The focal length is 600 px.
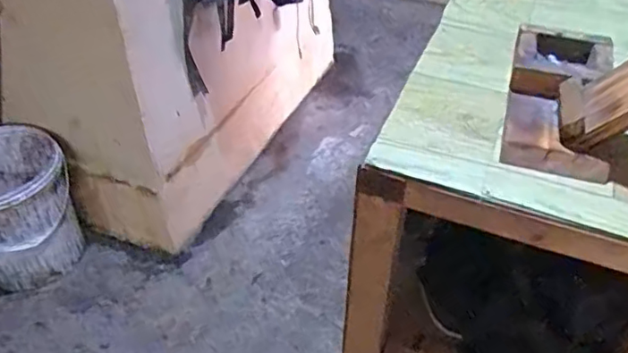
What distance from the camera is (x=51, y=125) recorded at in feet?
6.31

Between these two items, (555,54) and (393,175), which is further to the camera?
(555,54)

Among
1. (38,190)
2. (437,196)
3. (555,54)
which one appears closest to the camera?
(437,196)

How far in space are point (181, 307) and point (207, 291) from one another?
0.09 m

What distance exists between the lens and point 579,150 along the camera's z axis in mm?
554

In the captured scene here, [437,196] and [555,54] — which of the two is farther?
[555,54]

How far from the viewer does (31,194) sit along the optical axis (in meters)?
1.59

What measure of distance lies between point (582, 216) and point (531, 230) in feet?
0.14

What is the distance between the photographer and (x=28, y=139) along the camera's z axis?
1.71m

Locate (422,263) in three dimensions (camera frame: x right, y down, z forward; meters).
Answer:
(0.133, 0.105, 0.735)

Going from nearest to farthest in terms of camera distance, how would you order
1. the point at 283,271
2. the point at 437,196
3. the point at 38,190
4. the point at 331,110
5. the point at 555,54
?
the point at 437,196, the point at 555,54, the point at 38,190, the point at 283,271, the point at 331,110

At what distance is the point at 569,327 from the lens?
0.60m

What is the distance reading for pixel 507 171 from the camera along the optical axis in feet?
1.83

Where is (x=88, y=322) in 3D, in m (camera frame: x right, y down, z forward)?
(-0.615, 0.396, 1.678)

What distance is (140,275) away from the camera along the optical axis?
5.817ft

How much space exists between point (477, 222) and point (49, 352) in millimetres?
1432

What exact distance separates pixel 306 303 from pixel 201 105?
24.79 inches

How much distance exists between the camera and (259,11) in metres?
1.61

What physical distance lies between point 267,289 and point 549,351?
1.16 m

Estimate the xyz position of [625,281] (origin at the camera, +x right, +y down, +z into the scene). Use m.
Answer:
(0.284, 0.095, 0.546)

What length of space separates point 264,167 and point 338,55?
638 mm

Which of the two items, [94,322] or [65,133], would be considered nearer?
[94,322]

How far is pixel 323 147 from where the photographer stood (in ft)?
6.85
